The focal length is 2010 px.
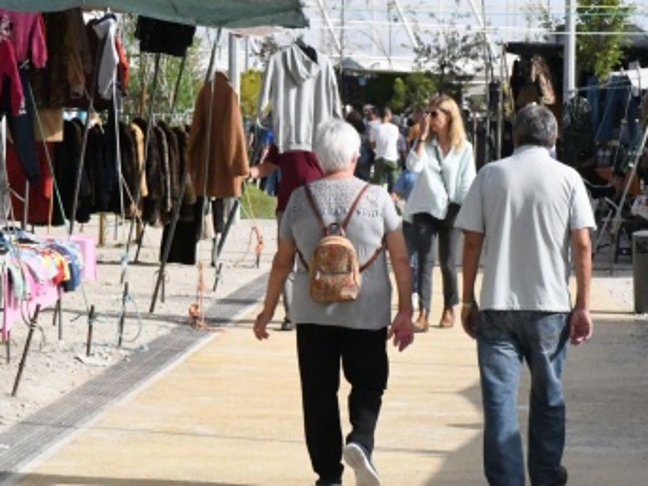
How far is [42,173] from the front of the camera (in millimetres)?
15597

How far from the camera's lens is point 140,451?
1098cm

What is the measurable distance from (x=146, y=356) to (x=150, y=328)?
1812mm

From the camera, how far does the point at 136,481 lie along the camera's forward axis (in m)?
10.1

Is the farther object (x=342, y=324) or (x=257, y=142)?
(x=257, y=142)

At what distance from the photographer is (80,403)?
1275 cm

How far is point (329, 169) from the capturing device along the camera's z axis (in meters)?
9.85

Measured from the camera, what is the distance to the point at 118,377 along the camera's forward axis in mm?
14002

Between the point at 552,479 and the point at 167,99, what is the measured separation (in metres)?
19.6

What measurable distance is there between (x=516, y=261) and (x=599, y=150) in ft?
68.0

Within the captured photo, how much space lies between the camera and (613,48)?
39320mm

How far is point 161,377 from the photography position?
46.0ft

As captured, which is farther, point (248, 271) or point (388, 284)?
point (248, 271)

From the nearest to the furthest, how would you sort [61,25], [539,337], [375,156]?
[539,337]
[61,25]
[375,156]

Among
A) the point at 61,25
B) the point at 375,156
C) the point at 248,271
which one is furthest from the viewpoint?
the point at 375,156

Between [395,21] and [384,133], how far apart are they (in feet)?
126

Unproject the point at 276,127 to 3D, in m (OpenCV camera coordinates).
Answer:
(-0.36, -0.88, 15.36)

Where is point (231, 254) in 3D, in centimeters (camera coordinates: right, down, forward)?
(-119, 15, 2599)

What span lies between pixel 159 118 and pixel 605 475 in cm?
1010

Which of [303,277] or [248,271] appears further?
[248,271]

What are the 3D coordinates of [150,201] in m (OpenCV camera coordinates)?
(-1.50, -0.36, 17.43)

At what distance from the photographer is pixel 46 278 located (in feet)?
45.2

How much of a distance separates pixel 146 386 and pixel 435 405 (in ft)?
6.56
